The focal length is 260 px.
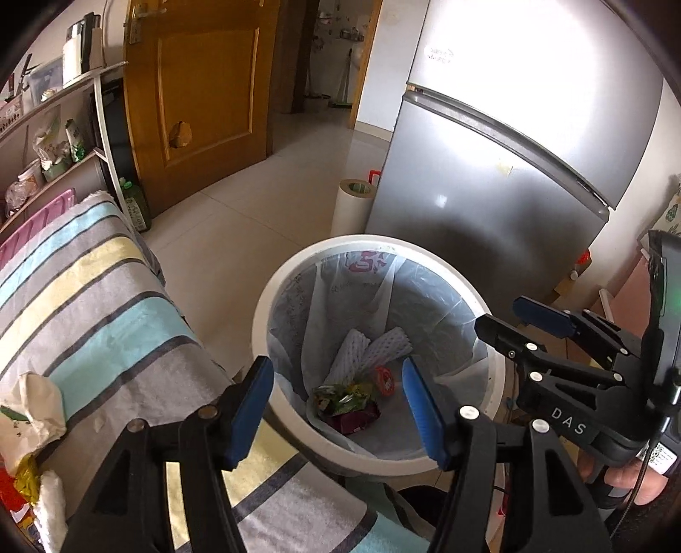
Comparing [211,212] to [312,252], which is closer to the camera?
[312,252]

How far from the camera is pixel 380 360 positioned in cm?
36.7

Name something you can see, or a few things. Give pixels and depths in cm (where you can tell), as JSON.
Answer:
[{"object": "white round trash bin", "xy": [261, 323], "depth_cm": 20.6}, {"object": "grey fridge", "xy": [490, 191], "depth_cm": 41.5}, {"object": "gold wrapper", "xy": [27, 475]}, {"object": "white paper roll", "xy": [353, 204], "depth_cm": 79.0}]

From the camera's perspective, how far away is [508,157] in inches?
13.90

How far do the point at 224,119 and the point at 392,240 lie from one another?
1.186m

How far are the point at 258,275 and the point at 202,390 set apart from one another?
758 millimetres

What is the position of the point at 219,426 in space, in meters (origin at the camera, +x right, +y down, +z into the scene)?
(-0.036, 0.041, 0.067)

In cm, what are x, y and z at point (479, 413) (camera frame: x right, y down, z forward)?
(4.6, 3.9, 6.8)

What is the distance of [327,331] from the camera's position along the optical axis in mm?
346

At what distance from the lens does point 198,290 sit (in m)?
0.771

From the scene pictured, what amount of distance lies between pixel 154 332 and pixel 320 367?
255 mm

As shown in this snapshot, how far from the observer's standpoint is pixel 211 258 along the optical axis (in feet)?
2.829

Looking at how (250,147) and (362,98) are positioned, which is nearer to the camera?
(250,147)

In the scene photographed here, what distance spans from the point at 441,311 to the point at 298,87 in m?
2.805

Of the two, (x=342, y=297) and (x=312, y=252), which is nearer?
(x=312, y=252)

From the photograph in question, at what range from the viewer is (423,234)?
56.9cm

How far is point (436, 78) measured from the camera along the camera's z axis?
1.103ft

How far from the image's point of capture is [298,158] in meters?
1.484
